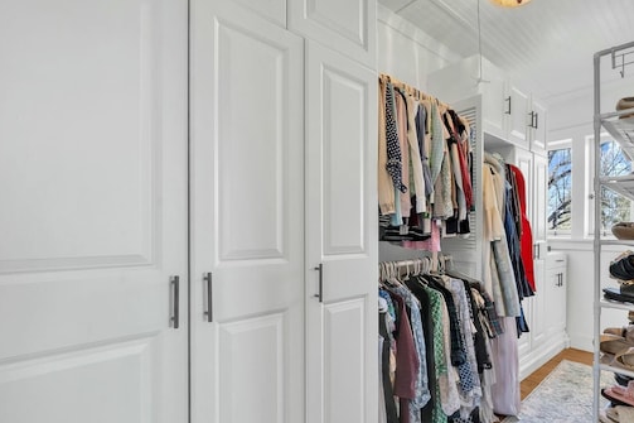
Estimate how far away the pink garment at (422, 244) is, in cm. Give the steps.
Edge pixels: (402, 242), (440, 242)
Actual span ≈ 21.9 cm
Span in the image = 440 − 402 = 38 px
Focal length ≈ 320 px
Distance = focal length × actual span / span in the image = 320 × 21.9 / 38 = 184.4 cm
